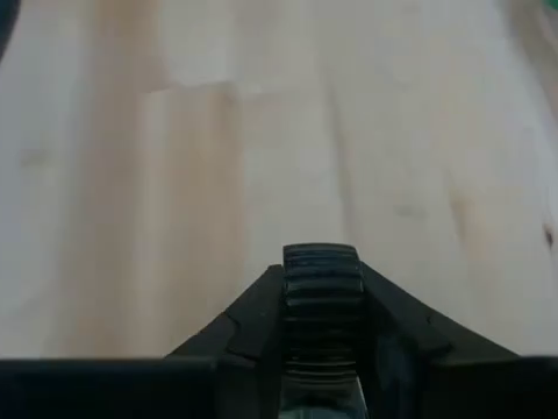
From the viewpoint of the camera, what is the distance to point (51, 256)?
16.5 centimetres

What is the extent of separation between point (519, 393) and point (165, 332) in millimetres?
133

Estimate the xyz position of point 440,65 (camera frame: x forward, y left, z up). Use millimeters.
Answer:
(176, -76, 68)

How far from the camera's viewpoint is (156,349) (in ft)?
0.478

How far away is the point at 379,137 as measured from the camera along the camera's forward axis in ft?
0.546

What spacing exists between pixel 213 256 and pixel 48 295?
2.85 inches

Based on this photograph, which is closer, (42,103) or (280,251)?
(280,251)

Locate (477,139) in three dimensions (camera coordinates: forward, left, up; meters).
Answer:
(0.161, -0.086, 0.030)

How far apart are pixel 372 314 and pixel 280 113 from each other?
0.120 m

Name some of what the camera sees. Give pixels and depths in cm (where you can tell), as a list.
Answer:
- ribbed stretch [319, 305]: 8.4 cm
- small black ribbed band [319, 279]

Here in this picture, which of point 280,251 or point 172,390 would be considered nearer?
point 172,390

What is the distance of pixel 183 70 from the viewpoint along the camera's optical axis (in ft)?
0.633

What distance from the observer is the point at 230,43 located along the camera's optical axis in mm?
195

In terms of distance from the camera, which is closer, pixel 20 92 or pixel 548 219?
pixel 548 219

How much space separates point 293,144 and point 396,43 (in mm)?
74

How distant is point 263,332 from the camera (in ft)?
0.214

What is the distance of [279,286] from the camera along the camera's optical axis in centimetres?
8.8

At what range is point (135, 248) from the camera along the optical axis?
0.530 feet
